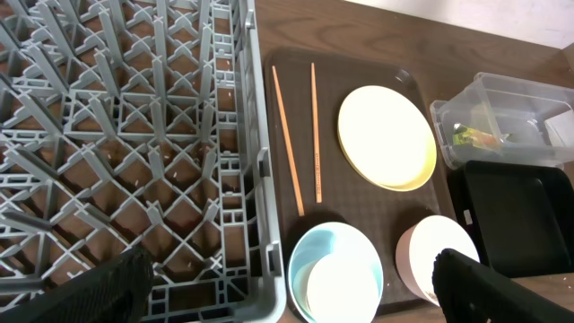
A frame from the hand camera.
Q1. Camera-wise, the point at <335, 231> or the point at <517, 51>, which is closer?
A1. the point at <335, 231>

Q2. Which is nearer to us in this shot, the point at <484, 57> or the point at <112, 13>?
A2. the point at <112, 13>

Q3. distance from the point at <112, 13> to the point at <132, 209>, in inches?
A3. 9.8 in

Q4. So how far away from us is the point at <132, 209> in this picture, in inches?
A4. 12.8 in

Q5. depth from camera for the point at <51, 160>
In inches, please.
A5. 12.3 in

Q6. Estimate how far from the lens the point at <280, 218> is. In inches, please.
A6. 15.0 in

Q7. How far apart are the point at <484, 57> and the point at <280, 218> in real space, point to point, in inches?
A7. 25.2 in

